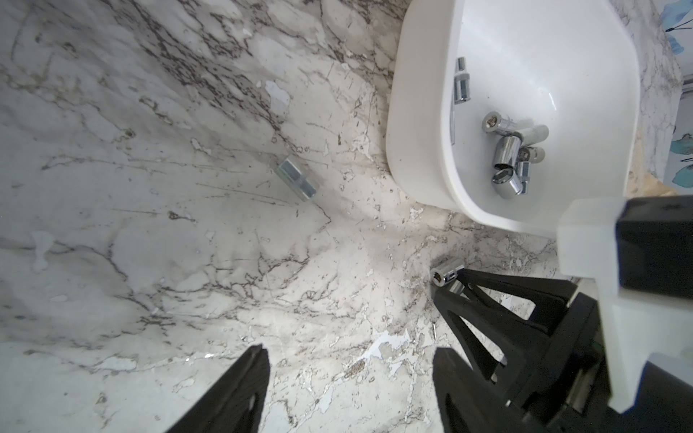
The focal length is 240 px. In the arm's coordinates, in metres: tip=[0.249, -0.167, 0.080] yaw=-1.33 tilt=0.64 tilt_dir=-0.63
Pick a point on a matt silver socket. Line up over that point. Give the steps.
Matt silver socket: at (444, 274)
Where the gripper would land: (295, 297)
Gap right in the picture ≈ 0.120 m
Gap up in the picture ≈ 0.001 m
Picture right, in the arm's axes = (cos(yaw), sin(yaw)) = (cos(-1.33), sin(-1.33)) = (0.238, -0.971)
Picture up, in the arm's axes = (-sin(yaw), cos(yaw)) = (0.971, 0.238)
Move = gap right × picture right + gap up × picture up = 0.120 × (0.238, -0.971) + 0.001 × (0.971, 0.238) = (0.030, -0.116) m
Goal = tip + move = (0.249, -0.167) + (0.030, -0.116) = (0.279, -0.283) m
Distance to move = √(0.030² + (-0.116)²) = 0.120 m
Lined up already (within 0.02 m)? 0.120 ≥ 0.02, so no
